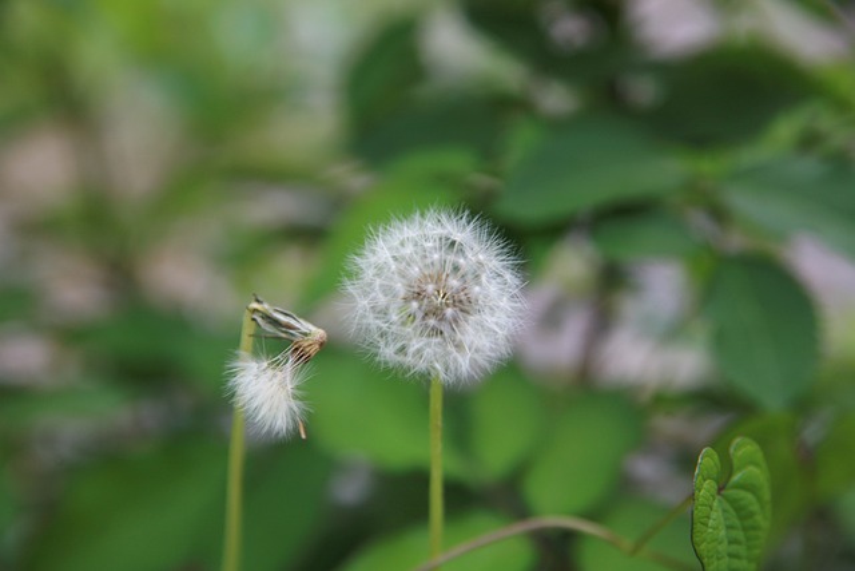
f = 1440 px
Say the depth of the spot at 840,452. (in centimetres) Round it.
It's 41 centimeters away.
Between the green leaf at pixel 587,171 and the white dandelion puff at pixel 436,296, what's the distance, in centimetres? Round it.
Roughly 14 centimeters in a straight line.
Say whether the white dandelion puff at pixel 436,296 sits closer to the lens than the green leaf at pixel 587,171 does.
Yep
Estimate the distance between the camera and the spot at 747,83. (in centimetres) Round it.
Somewhere near 53 centimeters.
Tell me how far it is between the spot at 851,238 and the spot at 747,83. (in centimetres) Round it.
It comes to 12 centimeters.
